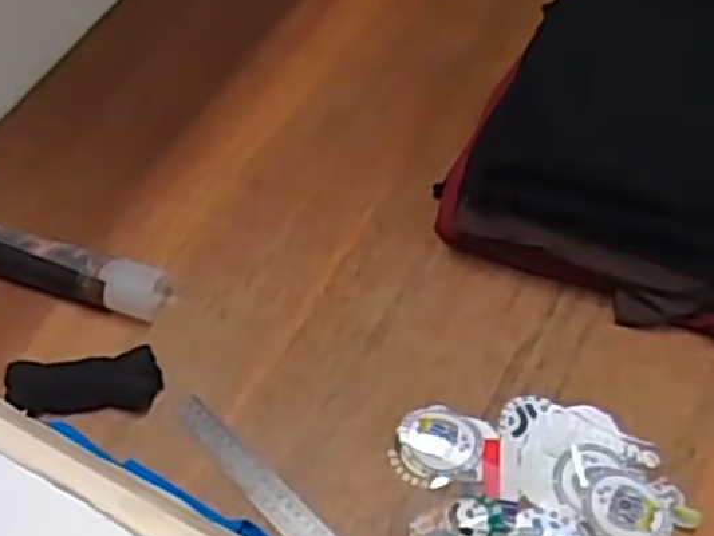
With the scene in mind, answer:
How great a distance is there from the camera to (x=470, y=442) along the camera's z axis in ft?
2.53

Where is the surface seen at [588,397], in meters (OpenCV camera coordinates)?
(0.186, 0.104, 0.799)

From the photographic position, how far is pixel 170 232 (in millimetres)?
910

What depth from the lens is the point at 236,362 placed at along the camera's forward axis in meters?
0.81

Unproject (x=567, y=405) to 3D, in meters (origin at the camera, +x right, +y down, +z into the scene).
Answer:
(0.167, 0.110, 0.791)

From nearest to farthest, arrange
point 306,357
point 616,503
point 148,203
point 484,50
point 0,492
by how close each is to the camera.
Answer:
point 0,492 → point 616,503 → point 306,357 → point 148,203 → point 484,50

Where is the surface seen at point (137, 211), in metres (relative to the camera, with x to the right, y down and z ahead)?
(-0.220, -0.057, 0.929)

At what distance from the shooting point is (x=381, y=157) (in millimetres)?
980

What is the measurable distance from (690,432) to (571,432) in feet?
0.30

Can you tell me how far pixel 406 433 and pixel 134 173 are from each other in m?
0.41

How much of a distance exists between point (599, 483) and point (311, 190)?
382mm

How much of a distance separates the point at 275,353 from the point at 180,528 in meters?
0.27

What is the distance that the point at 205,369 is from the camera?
2.642 ft

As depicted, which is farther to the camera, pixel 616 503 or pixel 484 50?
pixel 484 50

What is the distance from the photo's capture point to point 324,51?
3.485ft

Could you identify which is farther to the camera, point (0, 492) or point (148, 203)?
point (148, 203)

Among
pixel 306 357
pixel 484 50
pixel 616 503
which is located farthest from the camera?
pixel 484 50

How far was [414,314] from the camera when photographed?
843 mm

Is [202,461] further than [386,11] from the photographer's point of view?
No

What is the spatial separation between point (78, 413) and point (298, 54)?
1.606 feet

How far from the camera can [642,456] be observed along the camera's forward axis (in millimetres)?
766

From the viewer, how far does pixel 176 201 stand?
35.86 inches

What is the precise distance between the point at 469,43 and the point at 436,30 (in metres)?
0.04
